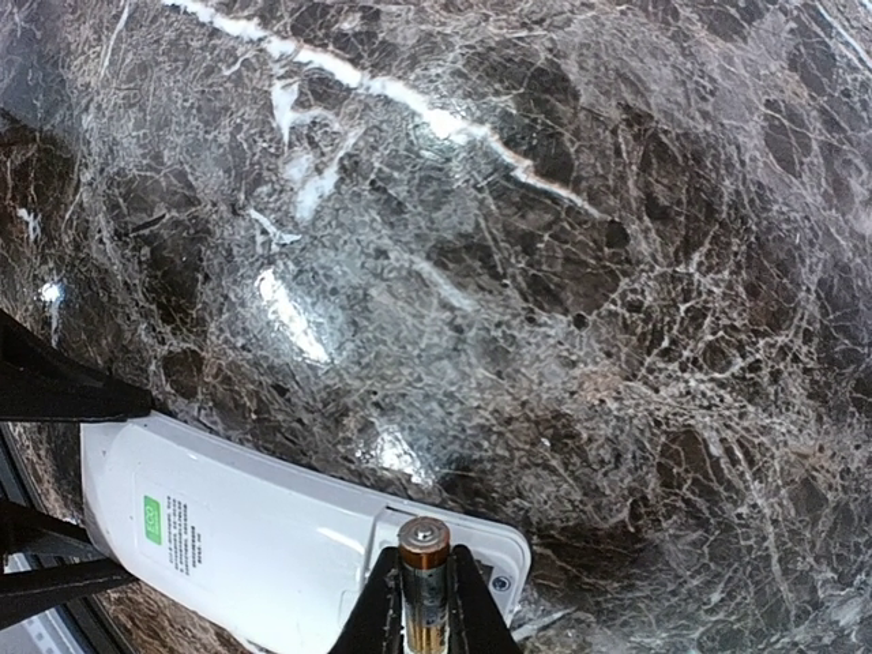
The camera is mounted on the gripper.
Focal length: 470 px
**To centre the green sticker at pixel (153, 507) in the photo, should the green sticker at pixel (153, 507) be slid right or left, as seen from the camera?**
right

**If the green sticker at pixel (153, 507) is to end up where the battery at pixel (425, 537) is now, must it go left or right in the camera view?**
right

